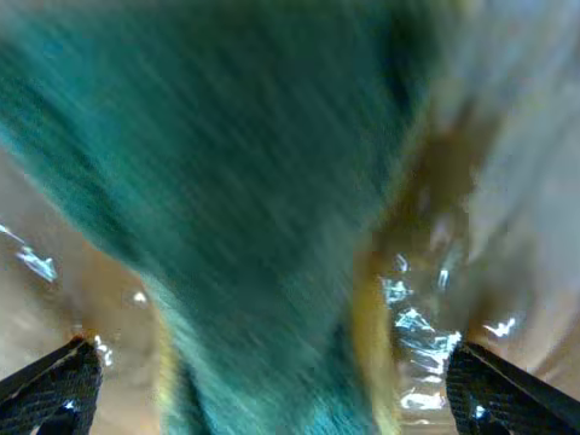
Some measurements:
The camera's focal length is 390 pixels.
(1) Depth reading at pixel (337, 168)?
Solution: 70 mm
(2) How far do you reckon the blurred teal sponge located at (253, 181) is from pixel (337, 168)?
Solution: 15 mm
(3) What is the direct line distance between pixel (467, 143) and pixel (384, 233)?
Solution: 23 mm
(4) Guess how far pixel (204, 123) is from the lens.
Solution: 65 mm
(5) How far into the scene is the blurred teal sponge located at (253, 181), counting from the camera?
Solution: 70 mm
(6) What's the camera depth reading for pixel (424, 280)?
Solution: 87 mm
